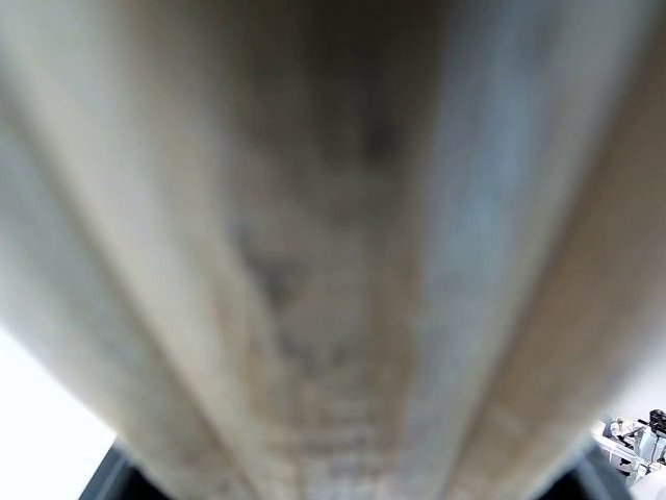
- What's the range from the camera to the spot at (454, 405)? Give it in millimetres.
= 66
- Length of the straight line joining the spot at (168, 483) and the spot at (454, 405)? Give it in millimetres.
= 58
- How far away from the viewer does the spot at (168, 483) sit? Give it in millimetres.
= 60
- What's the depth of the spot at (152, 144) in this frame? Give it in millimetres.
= 65
